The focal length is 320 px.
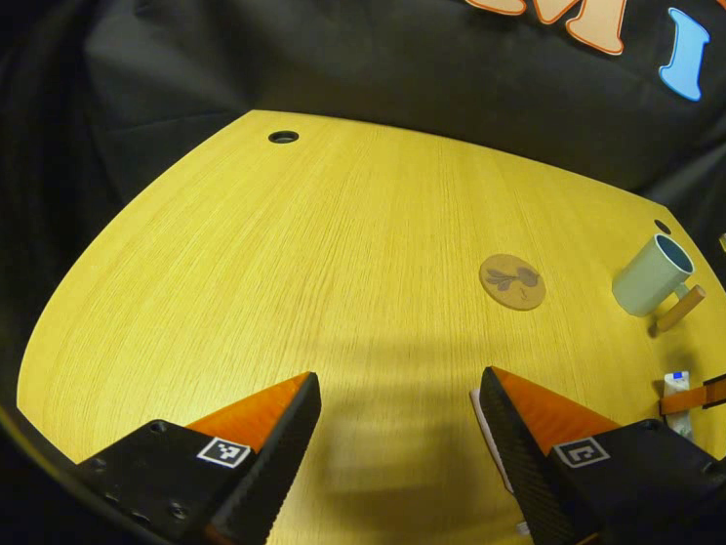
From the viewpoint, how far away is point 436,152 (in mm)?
514

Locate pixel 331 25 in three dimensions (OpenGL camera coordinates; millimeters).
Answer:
(-83, 513, -408)

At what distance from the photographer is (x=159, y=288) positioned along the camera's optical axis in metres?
0.262

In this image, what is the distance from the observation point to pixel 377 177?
426mm

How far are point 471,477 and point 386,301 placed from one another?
0.614ft

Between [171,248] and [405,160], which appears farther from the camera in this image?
[405,160]

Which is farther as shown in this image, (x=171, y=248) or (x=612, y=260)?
(x=612, y=260)

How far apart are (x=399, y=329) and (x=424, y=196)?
23.1cm

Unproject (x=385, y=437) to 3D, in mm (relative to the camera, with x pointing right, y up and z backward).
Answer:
(12, -135, -197)

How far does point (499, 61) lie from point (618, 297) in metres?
0.508

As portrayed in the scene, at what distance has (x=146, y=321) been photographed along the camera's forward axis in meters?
0.236

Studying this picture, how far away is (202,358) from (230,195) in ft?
0.789

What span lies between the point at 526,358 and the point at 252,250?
293 mm

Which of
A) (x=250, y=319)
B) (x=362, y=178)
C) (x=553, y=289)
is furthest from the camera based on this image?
(x=362, y=178)

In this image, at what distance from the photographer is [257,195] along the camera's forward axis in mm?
372

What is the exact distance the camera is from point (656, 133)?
1.300 feet

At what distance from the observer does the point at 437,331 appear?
0.264m

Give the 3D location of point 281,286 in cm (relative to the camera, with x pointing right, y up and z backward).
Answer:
(-7.6, -1.5, -28.3)

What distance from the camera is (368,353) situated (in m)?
0.245

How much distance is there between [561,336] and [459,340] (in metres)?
0.118

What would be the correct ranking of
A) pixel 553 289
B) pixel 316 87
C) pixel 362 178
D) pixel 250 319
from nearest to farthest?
pixel 250 319
pixel 553 289
pixel 362 178
pixel 316 87

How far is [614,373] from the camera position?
0.233 meters

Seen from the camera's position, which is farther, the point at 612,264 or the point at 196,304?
the point at 612,264
